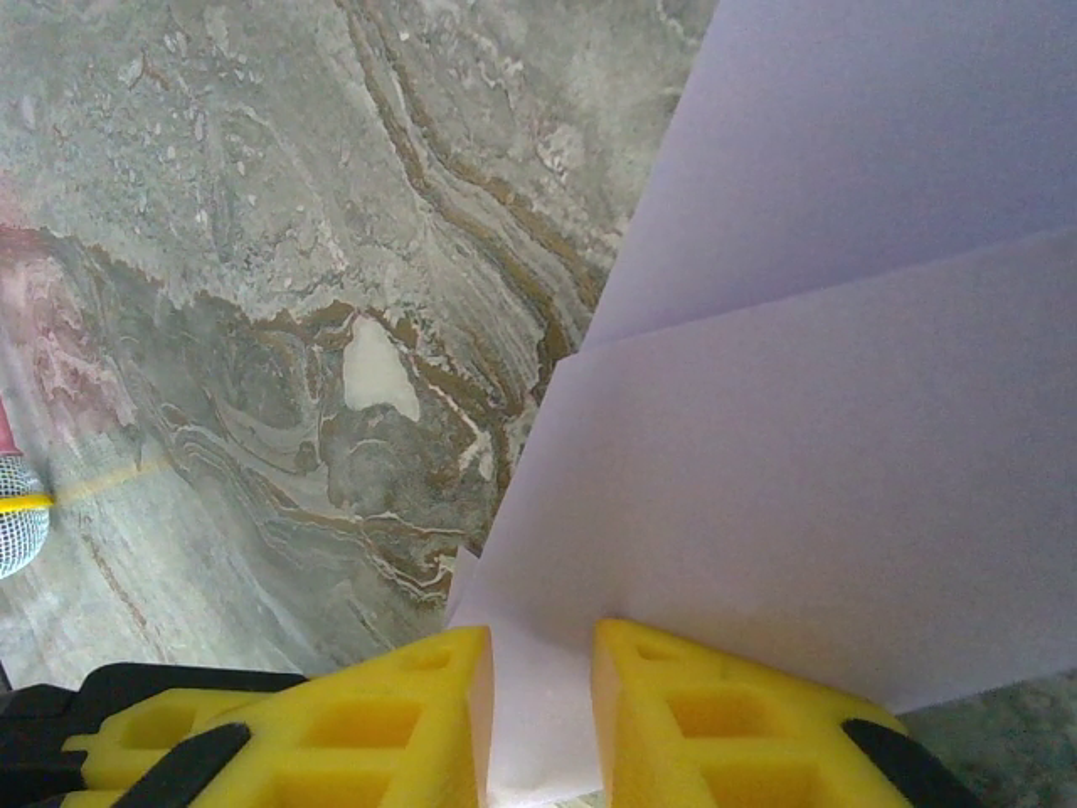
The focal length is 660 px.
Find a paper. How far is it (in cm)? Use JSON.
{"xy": [817, 483], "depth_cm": 6.7}
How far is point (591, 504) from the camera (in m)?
0.086
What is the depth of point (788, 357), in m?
0.066
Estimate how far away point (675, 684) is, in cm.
7.1
